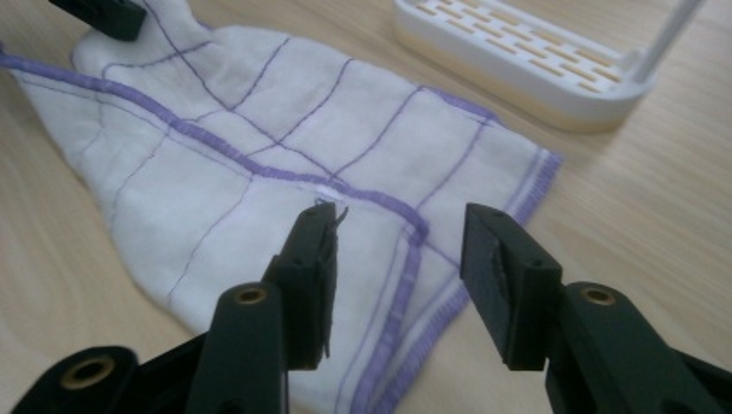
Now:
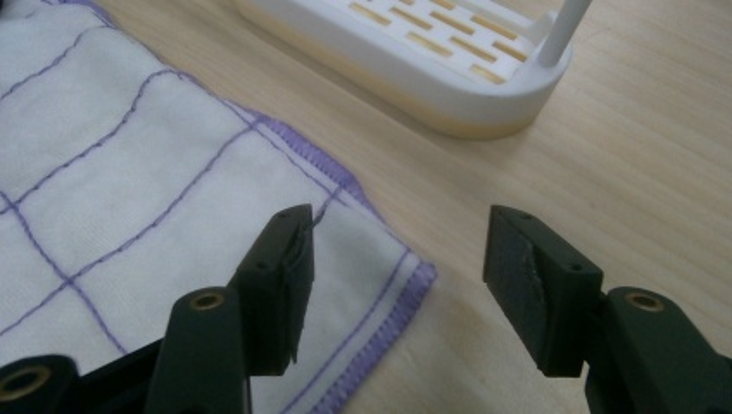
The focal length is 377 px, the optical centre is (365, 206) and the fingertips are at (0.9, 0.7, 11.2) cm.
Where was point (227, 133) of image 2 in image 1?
[407, 91]
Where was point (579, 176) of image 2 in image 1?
[659, 162]
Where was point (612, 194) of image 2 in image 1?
[685, 174]
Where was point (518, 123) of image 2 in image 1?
[614, 122]
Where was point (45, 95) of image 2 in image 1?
[280, 74]
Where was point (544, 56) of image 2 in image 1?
[636, 75]
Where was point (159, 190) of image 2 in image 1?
[370, 127]
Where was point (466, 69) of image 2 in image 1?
[575, 85]
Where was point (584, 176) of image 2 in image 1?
[663, 162]
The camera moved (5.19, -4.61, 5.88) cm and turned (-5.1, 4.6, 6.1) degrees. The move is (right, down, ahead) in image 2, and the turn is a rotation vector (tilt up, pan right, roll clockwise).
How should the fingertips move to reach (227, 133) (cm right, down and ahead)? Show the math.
Same point in image 1: (407, 91)
Lens distortion: small
Without the rotation = (407, 91) rotated by (5.1, -4.6, -6.1) degrees = (363, 52)
Disparity in x = 363 - 227 = 136 px
Pixels from centre = 363 - 365 = -2 px
Depth = (focal length × move right - pixels from centre × move ahead) / disparity = (377 × 5.19 - (-2) × 5.88) / 136 = (1956.63 - (-11.76)) / 136 = 1968.39 / 136 = 14.5 cm
Right of the camera = (x - centre x) × depth / focal length = (227 - 365) × 14.5 / 377 = -5.3 cm
Down from the camera = (y - centre y) × depth / focal length = (133 - 206) × 14.5 / 377 = -2.8 cm
From the fingertips = (right, down, depth) - fingertips = (-5.3, -2.8, 14.5) - (0.9, 0.7, 11.2) = (-6.2, -3.5, 3.3) cm
Would the fingertips close on that exact spot? no
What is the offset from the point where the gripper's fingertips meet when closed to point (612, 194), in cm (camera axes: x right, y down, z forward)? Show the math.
Same point in image 1: (685, 174)
Lens distortion: small
Without the rotation = (685, 174) rotated by (5.1, -4.6, -6.1) degrees = (634, 112)
Disparity in y = 112 - 194 = -82 px
Pixels from centre = 112 - 206 = -94 px
Depth = (focal length × move down - pixels from centre × move ahead) / disparity = (377 × (-4.61) - (-94) × 5.88) / (-82) = (-1737.97 - (-552.72)) / (-82) = -1185.25 / (-82) = 14.5 cm
Right of the camera = (x - centre x) × depth / focal length = (612 - 365) × 14.5 / 377 = 9.5 cm
Down from the camera = (y - centre y) × depth / focal length = (194 - 206) × 14.5 / 377 = -0.5 cm
From the fingertips = (right, down, depth) - fingertips = (9.5, -0.5, 14.5) - (0.9, 0.7, 11.2) = (8.6, -1.2, 3.3) cm
Would the fingertips close on that exact spot? no
